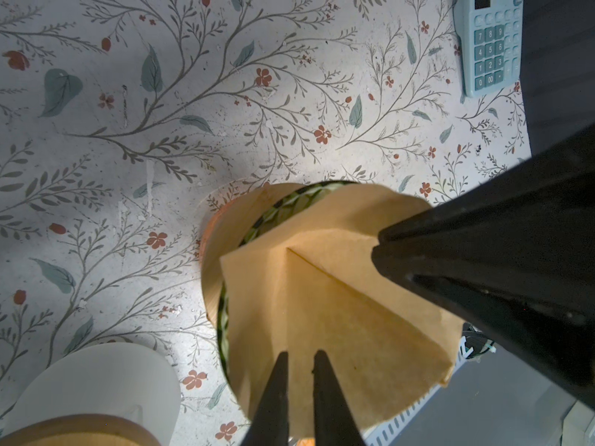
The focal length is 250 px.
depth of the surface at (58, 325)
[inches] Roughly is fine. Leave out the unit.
7
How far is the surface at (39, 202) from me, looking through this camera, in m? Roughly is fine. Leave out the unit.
0.18
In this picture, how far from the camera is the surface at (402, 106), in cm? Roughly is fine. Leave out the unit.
30
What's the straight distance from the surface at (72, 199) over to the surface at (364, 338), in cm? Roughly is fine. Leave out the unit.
22
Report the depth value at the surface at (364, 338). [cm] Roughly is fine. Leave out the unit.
12
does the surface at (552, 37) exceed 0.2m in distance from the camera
yes
